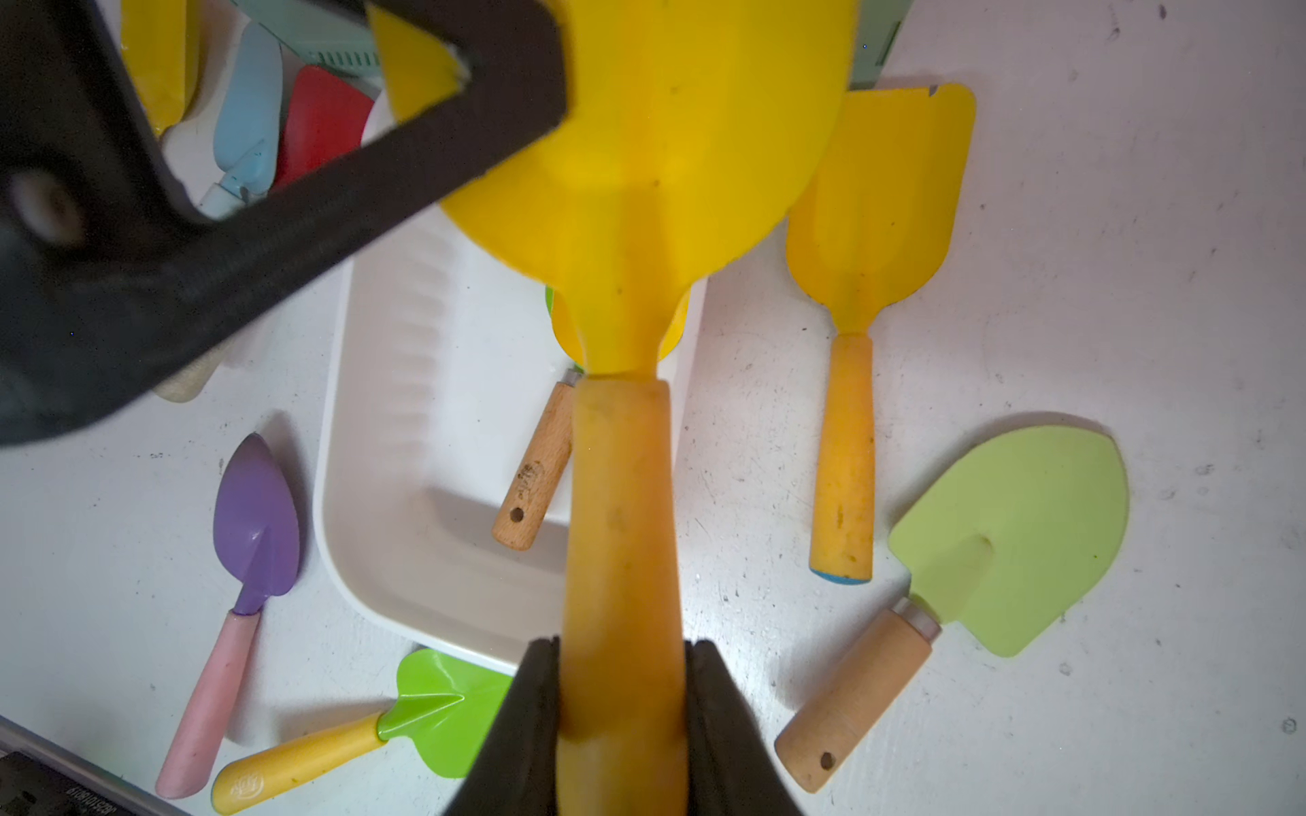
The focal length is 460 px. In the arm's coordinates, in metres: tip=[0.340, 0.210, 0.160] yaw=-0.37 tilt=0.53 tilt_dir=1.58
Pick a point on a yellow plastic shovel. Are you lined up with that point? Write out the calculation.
Yellow plastic shovel: at (873, 213)
Going straight down, the gripper lands at: (634, 667)
Gap right in the image ≈ 0.084 m
Gap up in the image ≈ 0.140 m
Image right, in the arm's axes = (cos(yaw), sin(yaw)) = (cos(-0.37), sin(-0.37)) = (0.932, -0.362)
Image up, in the arm's axes = (-sin(yaw), cos(yaw)) = (0.362, 0.932)
Move = gap right × image right + gap up × image up = 0.084 × (0.932, -0.362) + 0.140 × (0.362, 0.932) = (0.129, 0.100) m
Target = tip + move = (0.340, 0.210) + (0.129, 0.100) = (0.469, 0.310) m
Length of the move = √(0.129² + 0.100²) = 0.163 m
Lined up (within 0.02 m)? 0.163 ≥ 0.02, so no
